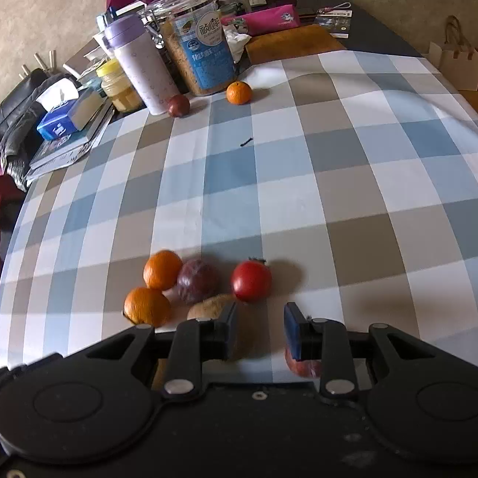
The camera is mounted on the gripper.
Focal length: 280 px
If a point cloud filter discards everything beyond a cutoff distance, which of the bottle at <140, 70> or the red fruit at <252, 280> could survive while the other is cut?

the red fruit

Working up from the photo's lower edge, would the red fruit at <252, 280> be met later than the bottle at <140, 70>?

no

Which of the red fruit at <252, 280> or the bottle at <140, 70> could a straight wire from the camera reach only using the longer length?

the bottle

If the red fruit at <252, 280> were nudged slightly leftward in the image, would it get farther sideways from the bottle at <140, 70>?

no

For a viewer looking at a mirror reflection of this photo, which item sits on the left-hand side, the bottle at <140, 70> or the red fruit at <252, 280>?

the red fruit

